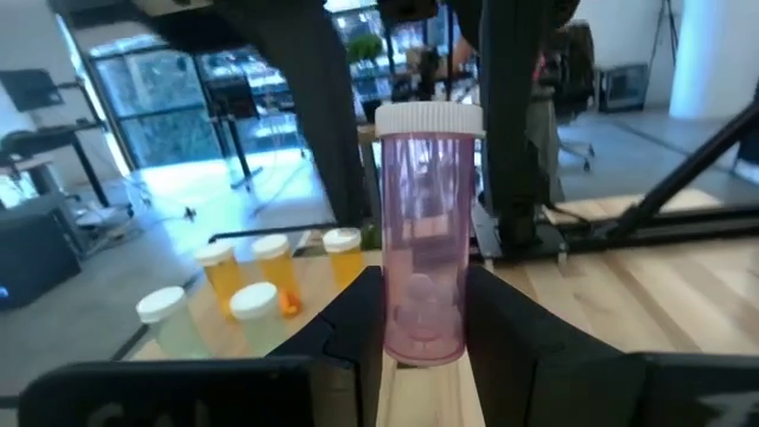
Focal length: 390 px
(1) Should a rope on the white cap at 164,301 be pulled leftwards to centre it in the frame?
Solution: No
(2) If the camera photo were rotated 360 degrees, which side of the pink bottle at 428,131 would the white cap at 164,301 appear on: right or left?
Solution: Left
